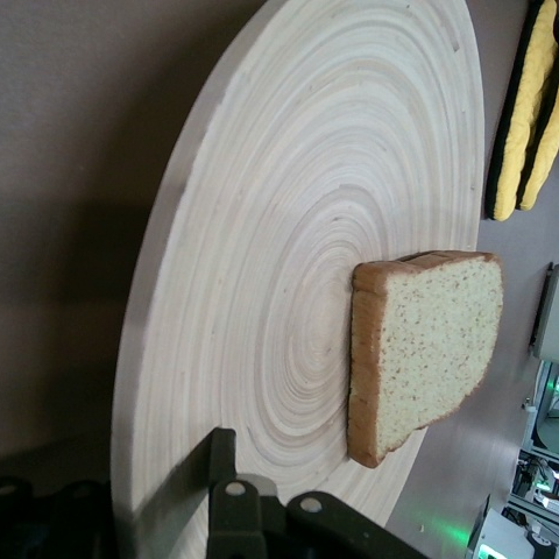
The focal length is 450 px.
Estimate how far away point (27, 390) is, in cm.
12.3
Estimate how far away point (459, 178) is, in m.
0.266
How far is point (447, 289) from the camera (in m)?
0.261
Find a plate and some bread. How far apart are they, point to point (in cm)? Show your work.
Plate: pixel (311, 211), depth ≈ 18.2 cm
Bread: pixel (429, 349), depth ≈ 26.2 cm
Offset across the image ≈ 10.9 cm
Depth offset = 26.2 − 18.2 = 8.0 cm
Distance = √(offset across the image² + depth offset²) = √(10.9² + 8.0²) = 13.5 cm
